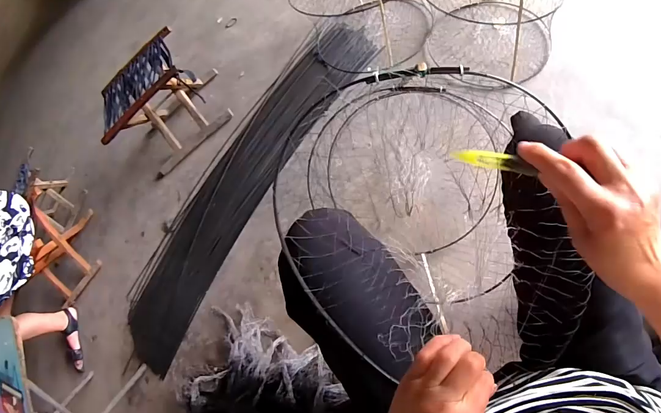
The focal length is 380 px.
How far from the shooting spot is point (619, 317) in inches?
11.76

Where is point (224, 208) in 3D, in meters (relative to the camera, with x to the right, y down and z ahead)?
(-0.287, -0.001, 0.987)

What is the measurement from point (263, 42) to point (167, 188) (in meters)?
0.563

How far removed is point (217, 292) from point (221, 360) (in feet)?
0.574

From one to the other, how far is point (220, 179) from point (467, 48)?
0.748 meters

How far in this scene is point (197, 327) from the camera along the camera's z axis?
927mm

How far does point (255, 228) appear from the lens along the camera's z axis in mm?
967

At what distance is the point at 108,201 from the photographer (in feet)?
4.084

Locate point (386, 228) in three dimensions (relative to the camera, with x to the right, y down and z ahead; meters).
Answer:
(0.119, 0.047, 0.793)

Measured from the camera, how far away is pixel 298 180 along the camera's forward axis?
3.088 feet

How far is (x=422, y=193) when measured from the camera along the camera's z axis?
80.2cm

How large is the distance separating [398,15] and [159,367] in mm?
1237

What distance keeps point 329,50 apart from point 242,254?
1.983 ft

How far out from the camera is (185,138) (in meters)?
1.122

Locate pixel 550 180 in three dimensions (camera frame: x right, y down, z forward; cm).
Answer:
(14.4, -2.1, 21.9)

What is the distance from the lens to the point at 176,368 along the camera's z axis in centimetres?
91.7

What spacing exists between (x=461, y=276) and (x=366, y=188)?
292mm

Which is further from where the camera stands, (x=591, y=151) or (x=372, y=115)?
(x=372, y=115)

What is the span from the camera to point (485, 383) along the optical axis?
0.263 metres
